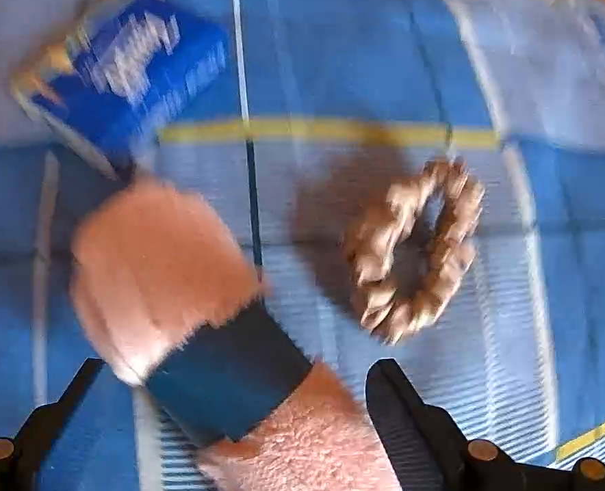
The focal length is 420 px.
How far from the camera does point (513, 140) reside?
195mm

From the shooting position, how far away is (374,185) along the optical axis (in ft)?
0.549

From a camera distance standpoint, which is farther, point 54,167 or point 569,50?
point 569,50

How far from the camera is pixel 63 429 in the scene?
0.238ft

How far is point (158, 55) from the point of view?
13.4cm

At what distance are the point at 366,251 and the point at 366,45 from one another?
11.0 centimetres

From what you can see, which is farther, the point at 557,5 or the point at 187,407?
the point at 557,5

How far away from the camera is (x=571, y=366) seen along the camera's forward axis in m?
0.171

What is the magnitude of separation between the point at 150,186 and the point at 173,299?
0.121 ft

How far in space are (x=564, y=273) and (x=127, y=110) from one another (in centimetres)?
20.9

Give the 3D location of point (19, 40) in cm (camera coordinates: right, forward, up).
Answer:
(-12.9, 14.7, 9.9)

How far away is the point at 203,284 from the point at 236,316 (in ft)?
0.041

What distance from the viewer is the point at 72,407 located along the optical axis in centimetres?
8.0

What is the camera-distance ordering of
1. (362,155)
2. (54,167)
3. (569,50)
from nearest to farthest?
(54,167)
(362,155)
(569,50)

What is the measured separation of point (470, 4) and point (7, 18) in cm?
26.6

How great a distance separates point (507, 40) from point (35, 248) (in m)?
0.276

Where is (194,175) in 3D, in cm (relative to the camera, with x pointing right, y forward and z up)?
(-4.0, 15.1, 2.6)

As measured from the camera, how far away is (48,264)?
0.130 metres

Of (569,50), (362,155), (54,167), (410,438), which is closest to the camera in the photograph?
(410,438)

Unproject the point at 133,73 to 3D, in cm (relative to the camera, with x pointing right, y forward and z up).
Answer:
(-5.7, 13.0, 6.1)

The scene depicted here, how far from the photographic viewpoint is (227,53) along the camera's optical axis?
16.8 centimetres

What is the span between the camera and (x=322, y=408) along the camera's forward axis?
10.6 cm

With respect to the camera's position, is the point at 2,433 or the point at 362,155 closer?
the point at 2,433
